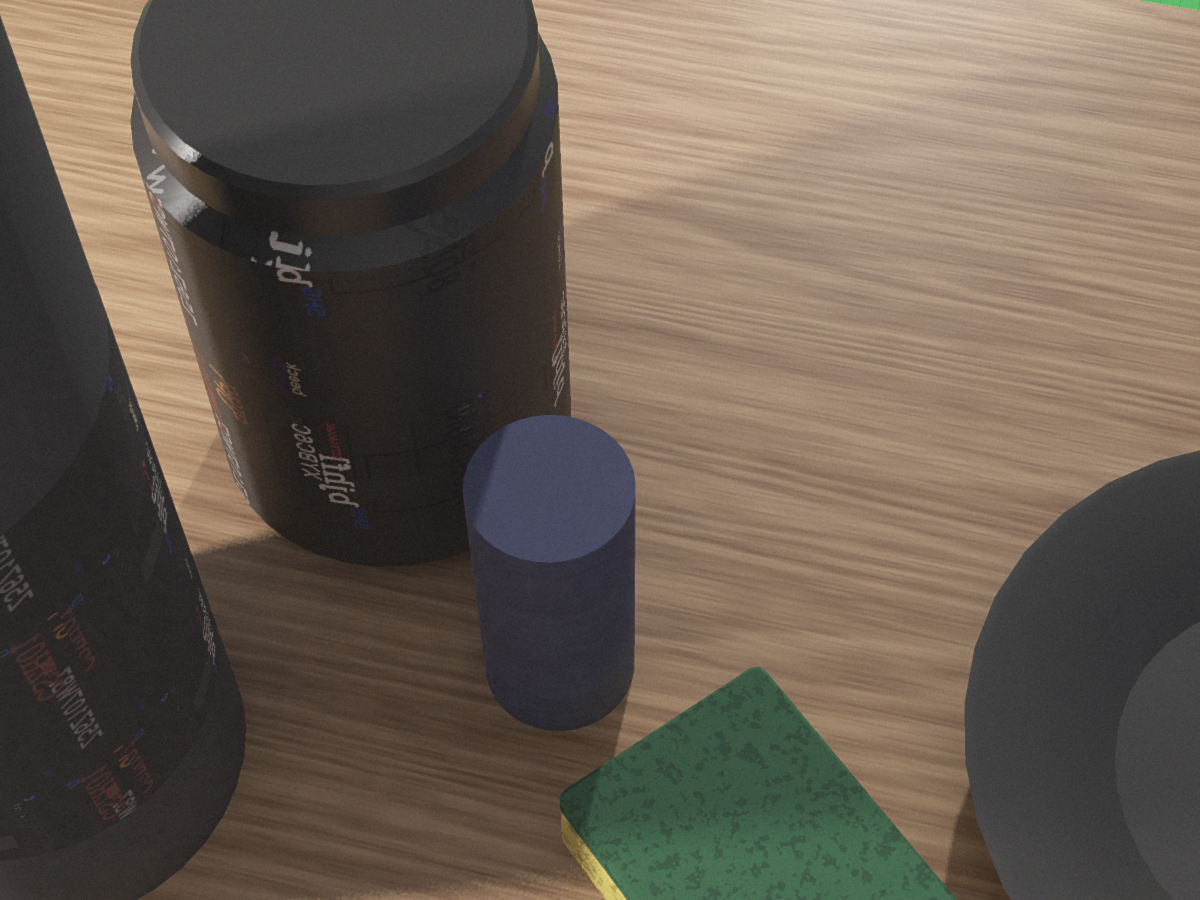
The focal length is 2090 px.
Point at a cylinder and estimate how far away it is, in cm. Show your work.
Position in the image: (554, 569)
Endpoints: (473, 573), (634, 573)
Size in the image = 634 - 473 = 161 px
Real size ≈ 3.5 cm
Depth = focal length × real size / size in the image = 2090 × 3.5 / 161 = 45.4 cm
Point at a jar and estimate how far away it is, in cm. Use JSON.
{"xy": [359, 248], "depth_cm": 41.3}
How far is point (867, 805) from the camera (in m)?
0.459
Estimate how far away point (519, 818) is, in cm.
48.4
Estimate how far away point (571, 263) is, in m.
0.572
